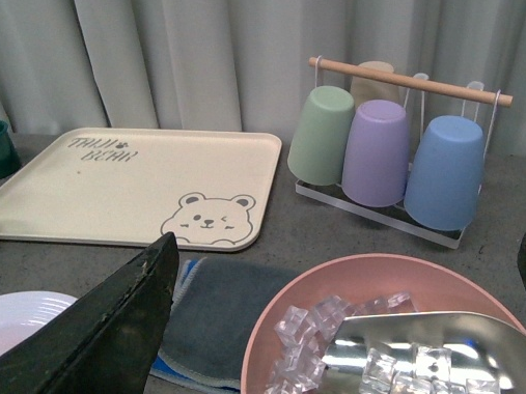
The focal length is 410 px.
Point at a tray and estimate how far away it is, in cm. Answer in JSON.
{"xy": [106, 186], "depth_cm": 59.6}
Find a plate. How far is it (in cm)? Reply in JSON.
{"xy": [7, 318], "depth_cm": 38.4}
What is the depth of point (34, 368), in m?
0.06
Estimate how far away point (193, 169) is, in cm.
62.9
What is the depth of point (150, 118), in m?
0.71
